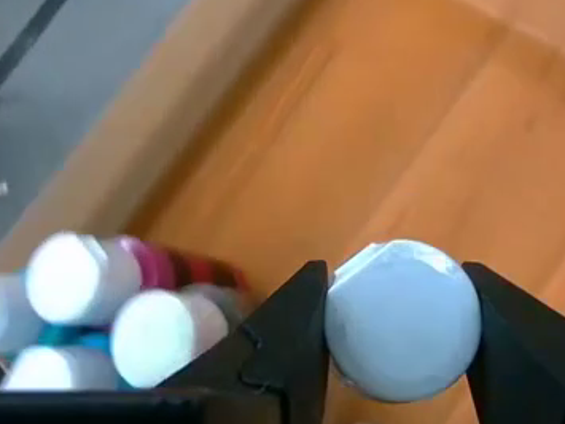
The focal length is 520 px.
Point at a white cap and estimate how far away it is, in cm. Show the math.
Position in the image: (401, 303)
Edge pixels: (402, 241), (402, 400)
Apparent size = 400 - 241 = 159 px
Real size ≈ 2.7 cm
Distance from the camera = focal length * real size / apparent size = 520 * 2.7 / 159 = 8.8 cm
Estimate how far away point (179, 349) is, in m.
0.138
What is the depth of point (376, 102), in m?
0.249
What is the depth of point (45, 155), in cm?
139.4
